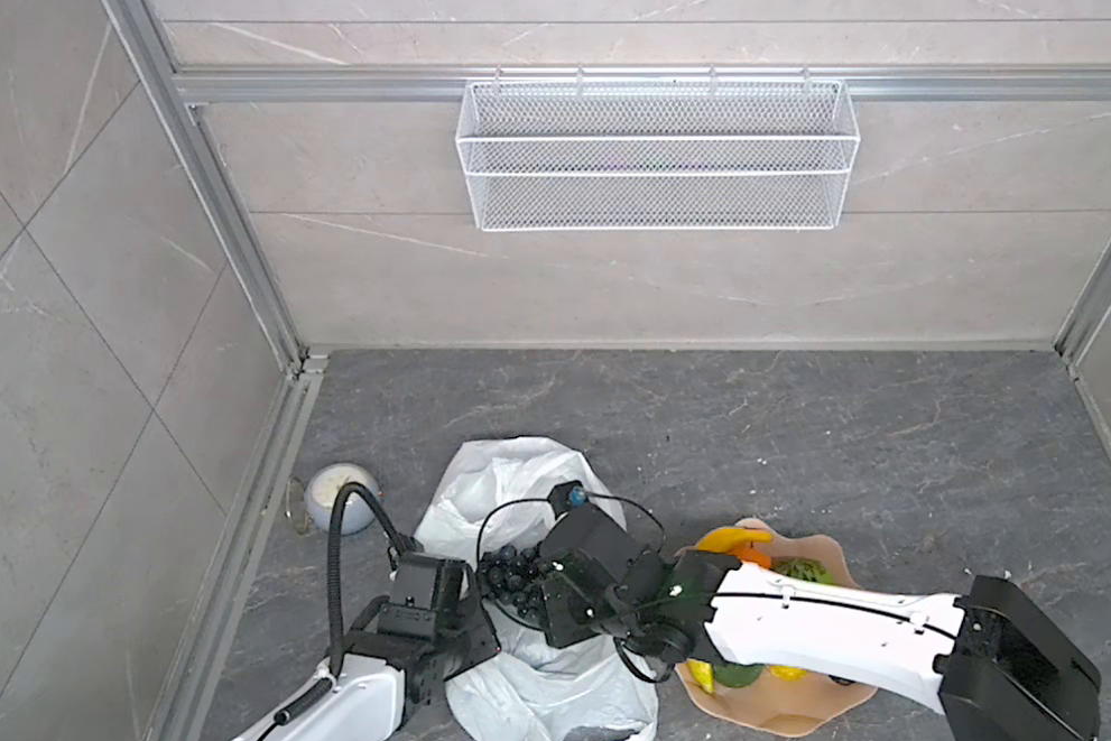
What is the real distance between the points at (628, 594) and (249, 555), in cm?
62.2
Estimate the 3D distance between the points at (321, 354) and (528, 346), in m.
0.319
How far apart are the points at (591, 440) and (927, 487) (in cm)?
45.2
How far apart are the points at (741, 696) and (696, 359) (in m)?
0.525
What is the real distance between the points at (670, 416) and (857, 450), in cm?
26.0
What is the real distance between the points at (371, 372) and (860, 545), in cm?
73.4
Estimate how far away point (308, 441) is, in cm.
112.7
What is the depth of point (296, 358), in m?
1.249
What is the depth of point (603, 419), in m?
1.149
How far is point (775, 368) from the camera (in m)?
1.208
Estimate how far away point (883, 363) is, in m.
1.210
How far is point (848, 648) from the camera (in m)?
0.538
